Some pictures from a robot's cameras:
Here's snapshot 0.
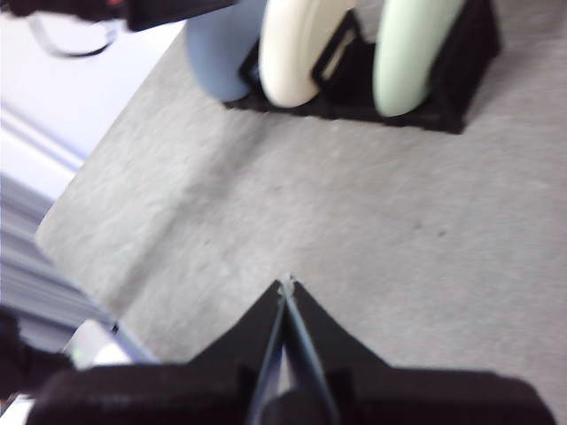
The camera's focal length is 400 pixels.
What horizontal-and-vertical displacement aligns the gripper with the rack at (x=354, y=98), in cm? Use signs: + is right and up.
(8.2, 2.3)
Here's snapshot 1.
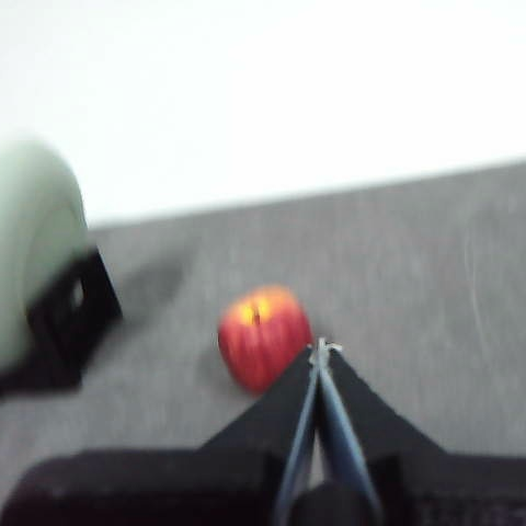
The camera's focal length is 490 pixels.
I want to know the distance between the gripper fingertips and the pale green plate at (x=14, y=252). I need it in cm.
33.4
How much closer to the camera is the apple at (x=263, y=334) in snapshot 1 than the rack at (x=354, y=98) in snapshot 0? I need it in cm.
13.5
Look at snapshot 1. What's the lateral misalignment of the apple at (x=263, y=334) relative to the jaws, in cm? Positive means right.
-4.5
